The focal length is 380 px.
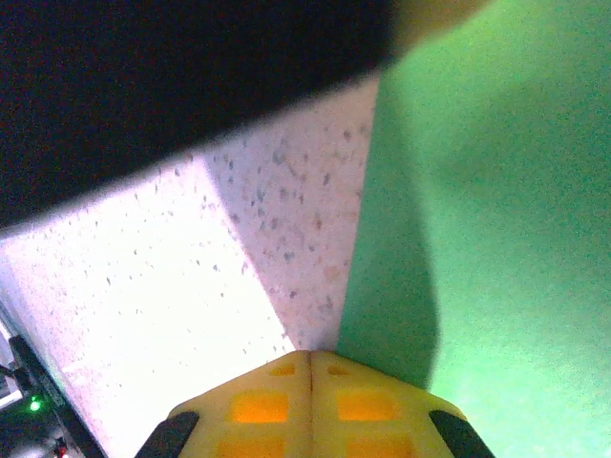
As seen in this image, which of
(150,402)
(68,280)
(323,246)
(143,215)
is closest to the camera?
(323,246)

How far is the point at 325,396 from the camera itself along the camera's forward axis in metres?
0.068

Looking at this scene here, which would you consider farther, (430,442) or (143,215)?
(143,215)

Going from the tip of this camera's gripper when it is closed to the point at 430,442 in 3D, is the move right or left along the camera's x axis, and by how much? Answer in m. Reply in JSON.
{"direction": "right", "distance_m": 0.017}

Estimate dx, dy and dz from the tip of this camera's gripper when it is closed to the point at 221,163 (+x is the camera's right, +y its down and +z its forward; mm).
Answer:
(-23, -52, 1)

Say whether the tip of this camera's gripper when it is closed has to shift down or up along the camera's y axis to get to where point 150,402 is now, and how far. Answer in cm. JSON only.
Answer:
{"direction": "down", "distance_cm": 5.0}

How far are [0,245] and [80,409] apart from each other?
15.6 cm

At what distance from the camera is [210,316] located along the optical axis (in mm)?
120

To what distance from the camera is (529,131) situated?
0.163 ft

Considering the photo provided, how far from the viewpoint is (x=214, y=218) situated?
0.103m

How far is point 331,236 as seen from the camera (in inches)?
3.06

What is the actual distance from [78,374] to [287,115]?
0.285 metres

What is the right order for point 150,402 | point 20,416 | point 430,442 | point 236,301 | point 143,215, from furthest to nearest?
1. point 20,416
2. point 150,402
3. point 143,215
4. point 236,301
5. point 430,442

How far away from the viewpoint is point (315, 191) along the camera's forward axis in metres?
0.077

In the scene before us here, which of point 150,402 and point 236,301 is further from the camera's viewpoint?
point 150,402

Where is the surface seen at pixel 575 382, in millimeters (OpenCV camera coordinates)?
(40, 22, 55)

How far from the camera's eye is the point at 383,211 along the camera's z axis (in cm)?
6.7

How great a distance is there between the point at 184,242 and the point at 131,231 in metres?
0.036

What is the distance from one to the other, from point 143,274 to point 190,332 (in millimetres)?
31

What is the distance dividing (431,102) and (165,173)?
0.082 meters

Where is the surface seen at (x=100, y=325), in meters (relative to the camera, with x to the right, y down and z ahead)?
(-0.111, 0.050, 0.200)

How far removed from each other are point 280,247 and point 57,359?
310mm

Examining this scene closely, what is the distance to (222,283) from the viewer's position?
0.360 ft

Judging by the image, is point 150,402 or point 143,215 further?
point 150,402

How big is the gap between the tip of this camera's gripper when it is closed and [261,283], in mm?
26

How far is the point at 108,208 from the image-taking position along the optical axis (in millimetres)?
147

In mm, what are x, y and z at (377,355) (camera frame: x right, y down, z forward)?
(15, 26, 79)
